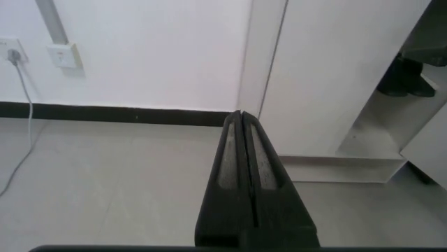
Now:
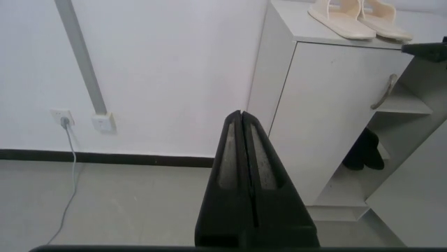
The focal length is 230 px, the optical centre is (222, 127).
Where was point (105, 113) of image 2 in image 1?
[65, 42]
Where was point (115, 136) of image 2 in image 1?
[82, 77]
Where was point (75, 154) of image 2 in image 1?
[33, 106]
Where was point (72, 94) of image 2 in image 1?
[18, 11]
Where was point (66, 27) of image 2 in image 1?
out of view
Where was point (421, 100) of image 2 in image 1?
out of view
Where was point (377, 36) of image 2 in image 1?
out of view
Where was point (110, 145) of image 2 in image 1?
[76, 93]
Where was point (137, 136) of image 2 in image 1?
[109, 79]
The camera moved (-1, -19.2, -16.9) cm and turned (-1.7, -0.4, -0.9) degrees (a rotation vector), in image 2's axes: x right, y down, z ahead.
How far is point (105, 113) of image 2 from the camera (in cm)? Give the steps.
Match in image 1: (65, 42)
Lens distortion: small
Without the rotation = (65, 42) rotated by (1.7, 0.4, 0.9) degrees = (67, 32)
Shift in y = 32 - 113 = -81 px
Pixels from centre = 32 - 127 = -95 px
Depth = (focal length × move down - pixels from centre × move ahead) / shift = (230 × (-19.2) - (-95) × (-16.9)) / (-81) = (-4416 - 1605.5) / (-81) = -6021.5 / (-81) = 74.3 cm
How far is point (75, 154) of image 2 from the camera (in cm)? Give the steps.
Match in image 1: (33, 106)
Lens distortion: small
Without the rotation = (33, 106) rotated by (1.7, 0.4, 0.9) degrees = (35, 96)
Shift in y = 96 - 154 = -58 px
Pixels from centre = 96 - 127 = -31 px
Depth = (focal length × move down - pixels from centre × move ahead) / shift = (230 × (-19.2) - (-31) × (-16.9)) / (-58) = (-4416 - 523.9) / (-58) = -4939.9 / (-58) = 85.2 cm
